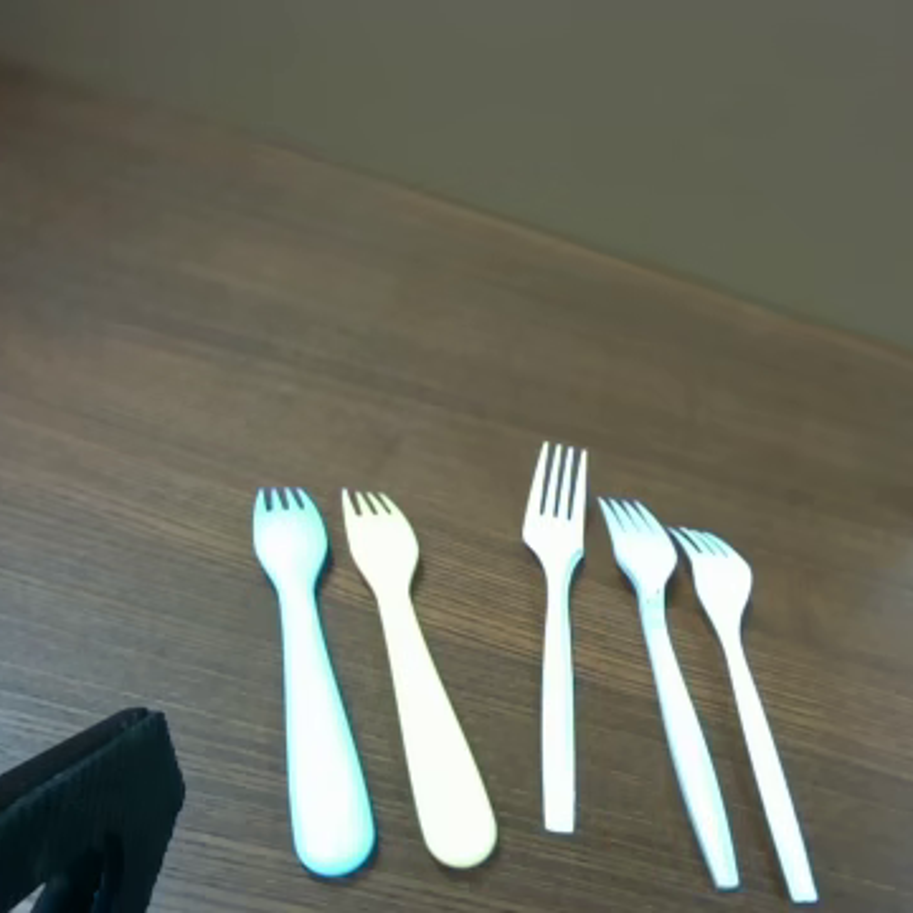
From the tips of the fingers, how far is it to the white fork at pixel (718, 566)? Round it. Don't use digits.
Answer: ten inches
